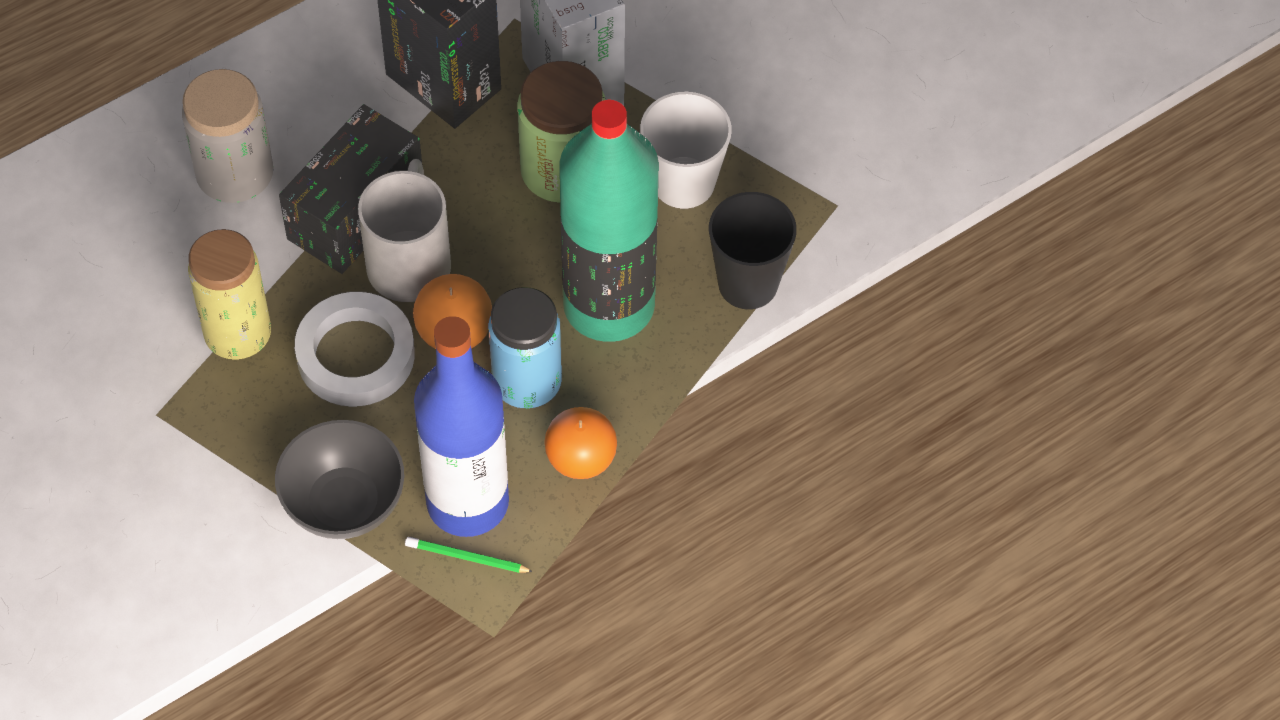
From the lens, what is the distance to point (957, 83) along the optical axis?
2841 millimetres

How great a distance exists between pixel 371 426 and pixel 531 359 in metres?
0.160

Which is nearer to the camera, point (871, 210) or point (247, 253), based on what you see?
point (247, 253)

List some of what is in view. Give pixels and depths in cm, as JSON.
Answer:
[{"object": "box", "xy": [577, 38], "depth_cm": 268.9}, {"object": "bowl", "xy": [339, 479], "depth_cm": 260.5}]

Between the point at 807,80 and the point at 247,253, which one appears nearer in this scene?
the point at 247,253

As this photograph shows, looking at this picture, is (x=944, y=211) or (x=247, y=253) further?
(x=944, y=211)

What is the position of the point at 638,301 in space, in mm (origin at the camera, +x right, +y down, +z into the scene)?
(-1, -54, 2641)

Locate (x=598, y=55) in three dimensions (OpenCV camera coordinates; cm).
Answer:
(-4.0, -29.3, 272.9)

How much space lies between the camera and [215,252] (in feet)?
8.427

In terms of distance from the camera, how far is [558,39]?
2.690m

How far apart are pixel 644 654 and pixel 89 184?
1.095 metres

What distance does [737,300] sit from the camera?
269.1 centimetres

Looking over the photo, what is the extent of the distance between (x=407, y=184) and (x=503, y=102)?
19.5cm

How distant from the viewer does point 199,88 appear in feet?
8.772

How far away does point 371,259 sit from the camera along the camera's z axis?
2.666 metres

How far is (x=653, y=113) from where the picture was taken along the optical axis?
8.918ft

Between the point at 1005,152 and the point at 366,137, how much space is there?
628 millimetres

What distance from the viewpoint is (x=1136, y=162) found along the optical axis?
393.4 centimetres
